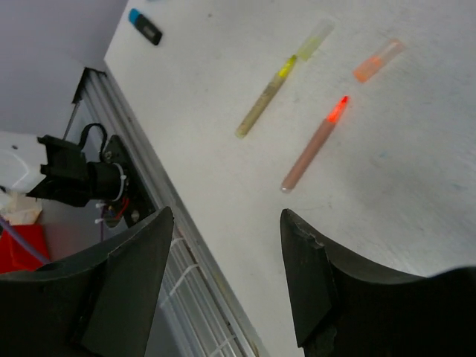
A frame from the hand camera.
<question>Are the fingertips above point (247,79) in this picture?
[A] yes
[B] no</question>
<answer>[B] no</answer>
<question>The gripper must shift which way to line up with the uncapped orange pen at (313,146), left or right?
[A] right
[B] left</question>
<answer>[A] right</answer>
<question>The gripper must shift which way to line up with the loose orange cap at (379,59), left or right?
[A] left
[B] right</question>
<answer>[B] right</answer>
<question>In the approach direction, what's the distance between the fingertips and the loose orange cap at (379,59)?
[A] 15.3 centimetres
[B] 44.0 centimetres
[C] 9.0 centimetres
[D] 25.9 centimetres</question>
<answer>[A] 15.3 centimetres</answer>
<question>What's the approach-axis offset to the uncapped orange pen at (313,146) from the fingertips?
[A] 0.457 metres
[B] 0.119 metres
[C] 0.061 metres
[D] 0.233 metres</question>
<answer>[B] 0.119 metres</answer>
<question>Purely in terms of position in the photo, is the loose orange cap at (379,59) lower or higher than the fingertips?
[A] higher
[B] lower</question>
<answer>[A] higher</answer>
